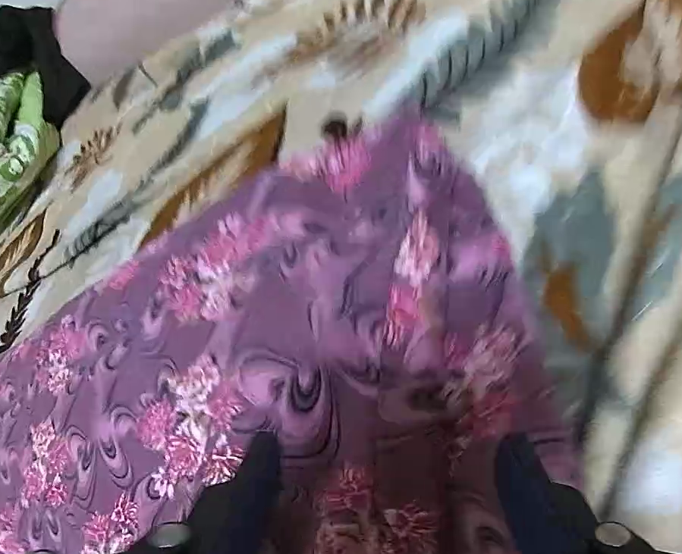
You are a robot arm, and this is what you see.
Using depth, how far is the point at (82, 408) from the point at (77, 220)?
[1] 30.2 centimetres [2] 65.5 centimetres
=> [1]
How far back from the lens is the point at (312, 7)?
[1] 43.4 centimetres [2] 23.2 centimetres
=> [1]
In three-dimensional space, how far apart are the point at (312, 7) and the point at (93, 109)?
[1] 224.3 centimetres [2] 67.1 centimetres [3] 36.7 centimetres [4] 122.6 centimetres
=> [3]
Taking depth into account, what's the distance between the point at (620, 236) and the point at (642, 291)?
[1] 5.9 centimetres [2] 3.7 centimetres
=> [2]
Work out how far the point at (82, 408) is from the camera's viewpoint.
[1] 36.0 centimetres [2] 86.5 centimetres [3] 55.8 centimetres [4] 23.2 centimetres
=> [4]
farther from camera: the point at (620, 236) than the point at (642, 291)?
[1] No [2] Yes
=> [2]
